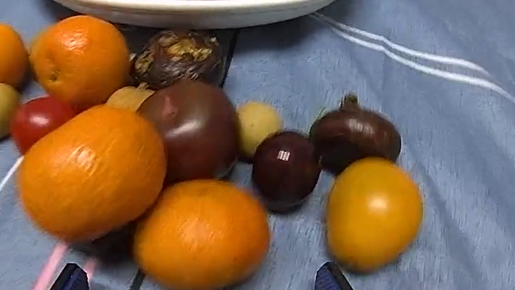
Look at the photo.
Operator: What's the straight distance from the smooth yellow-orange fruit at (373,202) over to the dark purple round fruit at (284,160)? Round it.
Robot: 3cm
